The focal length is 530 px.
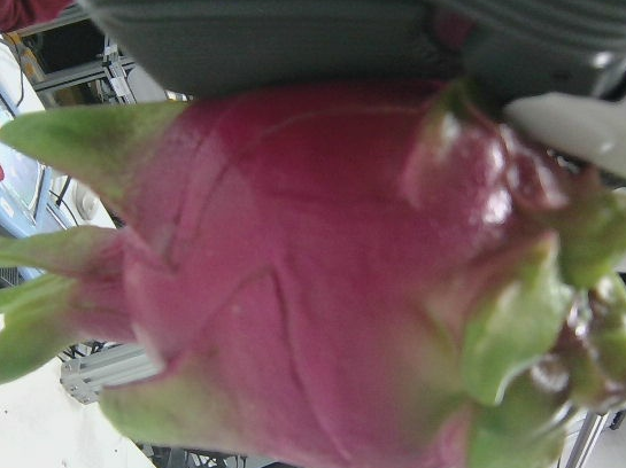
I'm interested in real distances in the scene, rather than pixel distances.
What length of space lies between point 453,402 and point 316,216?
0.04 metres

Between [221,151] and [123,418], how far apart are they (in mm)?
64

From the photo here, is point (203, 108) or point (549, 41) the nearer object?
point (549, 41)

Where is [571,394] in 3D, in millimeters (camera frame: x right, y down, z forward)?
(48, 30, 99)

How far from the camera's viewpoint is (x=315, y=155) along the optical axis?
0.09 m

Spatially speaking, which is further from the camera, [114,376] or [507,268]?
[114,376]

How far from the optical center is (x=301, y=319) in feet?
0.30

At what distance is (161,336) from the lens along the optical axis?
110 mm

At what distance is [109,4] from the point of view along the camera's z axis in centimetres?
8.2

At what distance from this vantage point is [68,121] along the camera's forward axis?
0.389 ft

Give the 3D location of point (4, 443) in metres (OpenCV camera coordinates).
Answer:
(-0.308, 0.209, 0.524)

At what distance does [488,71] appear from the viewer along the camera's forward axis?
86mm

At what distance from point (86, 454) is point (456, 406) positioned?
0.72 meters

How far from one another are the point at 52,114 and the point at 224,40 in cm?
5.6

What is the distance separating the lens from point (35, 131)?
0.12m

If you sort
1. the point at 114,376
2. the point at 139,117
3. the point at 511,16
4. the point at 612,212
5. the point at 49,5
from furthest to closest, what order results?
the point at 49,5 > the point at 114,376 > the point at 139,117 > the point at 612,212 > the point at 511,16

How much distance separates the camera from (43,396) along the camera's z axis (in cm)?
62.4
